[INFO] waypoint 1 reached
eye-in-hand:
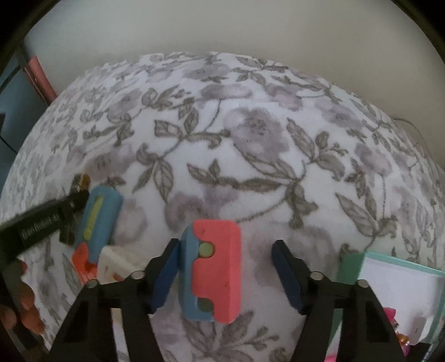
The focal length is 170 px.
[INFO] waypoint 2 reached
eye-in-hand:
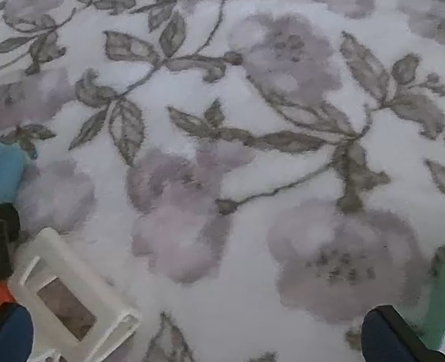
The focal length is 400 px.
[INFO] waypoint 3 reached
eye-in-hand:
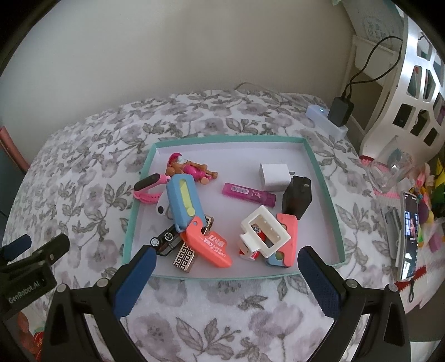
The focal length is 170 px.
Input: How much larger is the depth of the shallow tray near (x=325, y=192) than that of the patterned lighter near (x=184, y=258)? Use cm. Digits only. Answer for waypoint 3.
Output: 3.3
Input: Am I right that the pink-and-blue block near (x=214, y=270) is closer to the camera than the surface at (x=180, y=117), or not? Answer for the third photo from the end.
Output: yes
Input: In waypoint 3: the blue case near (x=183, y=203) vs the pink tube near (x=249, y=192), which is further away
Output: pink tube
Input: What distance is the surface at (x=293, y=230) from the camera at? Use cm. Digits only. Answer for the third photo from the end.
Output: 12.4
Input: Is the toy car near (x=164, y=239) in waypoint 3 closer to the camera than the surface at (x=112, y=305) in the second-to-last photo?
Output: no
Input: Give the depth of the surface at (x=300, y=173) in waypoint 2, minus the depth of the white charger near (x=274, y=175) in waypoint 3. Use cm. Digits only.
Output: -5.6
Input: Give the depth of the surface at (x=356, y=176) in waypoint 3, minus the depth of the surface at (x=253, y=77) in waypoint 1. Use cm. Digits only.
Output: 6.9
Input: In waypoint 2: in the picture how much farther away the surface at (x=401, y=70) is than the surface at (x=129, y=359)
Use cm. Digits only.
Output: 6.4
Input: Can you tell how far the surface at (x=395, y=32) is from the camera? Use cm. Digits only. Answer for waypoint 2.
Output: 23.0
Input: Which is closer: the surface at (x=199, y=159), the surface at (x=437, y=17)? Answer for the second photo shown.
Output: surface at (x=199, y=159)
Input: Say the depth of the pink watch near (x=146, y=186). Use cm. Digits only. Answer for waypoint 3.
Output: 21.9
